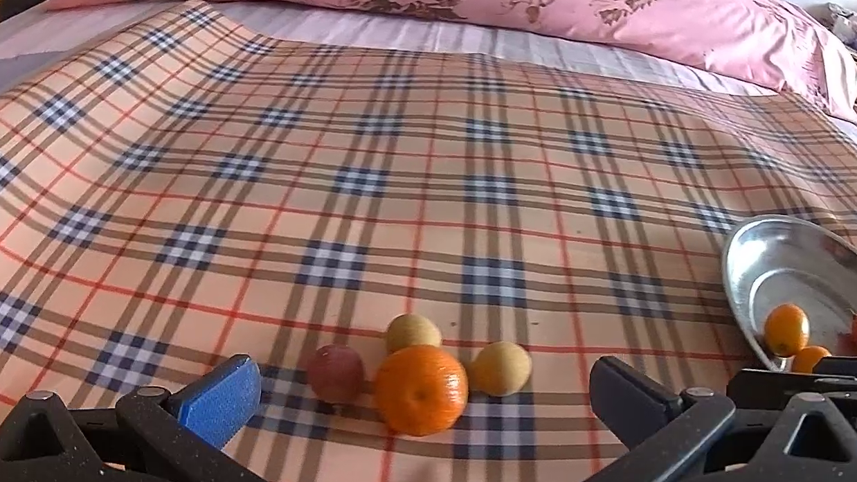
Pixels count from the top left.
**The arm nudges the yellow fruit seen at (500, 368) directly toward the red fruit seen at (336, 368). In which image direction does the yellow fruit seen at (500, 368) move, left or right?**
Left

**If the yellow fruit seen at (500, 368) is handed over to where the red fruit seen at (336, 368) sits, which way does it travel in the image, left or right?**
Left

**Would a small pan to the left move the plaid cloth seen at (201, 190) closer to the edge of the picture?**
No

